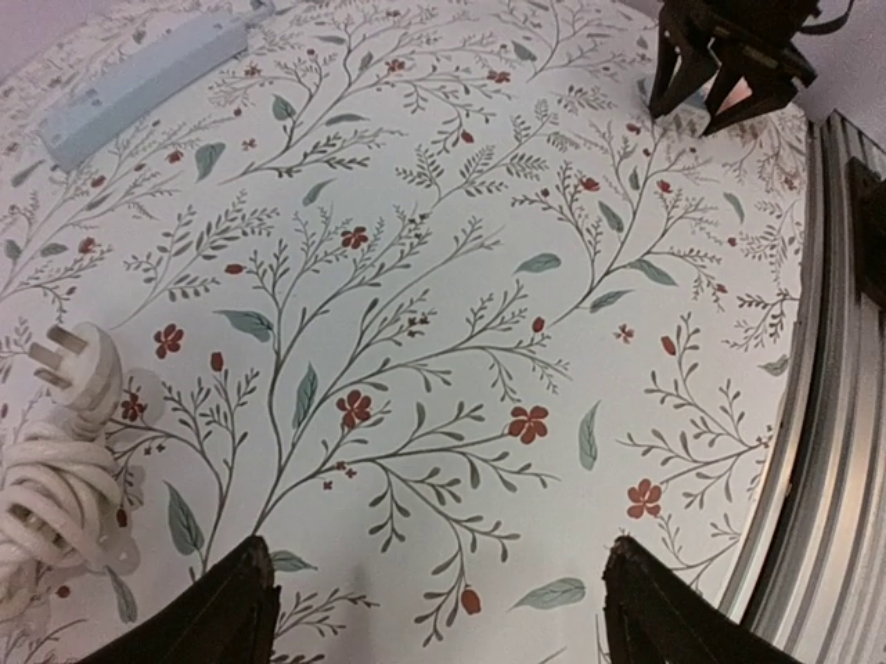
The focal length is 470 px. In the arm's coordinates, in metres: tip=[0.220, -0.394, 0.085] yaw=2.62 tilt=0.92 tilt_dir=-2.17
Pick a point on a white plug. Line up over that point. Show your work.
White plug: at (65, 363)
Going straight down, the gripper lands at: (419, 563)
Offset right in the picture ≈ -0.141 m
Offset up in the picture ≈ 0.056 m
Picture right, in the arm's axes = (cos(yaw), sin(yaw)) = (cos(2.62), sin(2.62)) = (-0.867, 0.498)
Picture up, in the arm's axes = (-sin(yaw), cos(yaw)) = (-0.498, -0.867)
Move = offset right · picture right + offset up · picture up = -0.141 · (-0.867, 0.498) + 0.056 · (-0.498, -0.867) = (0.094, -0.119) m
New position = tip + move = (0.220, -0.394) + (0.094, -0.119) = (0.314, -0.513) m
Length of the move = √(0.094² + (-0.119)²) = 0.152 m
Lined up to begin with (within 0.02 m)? 0.152 ≥ 0.02, so no
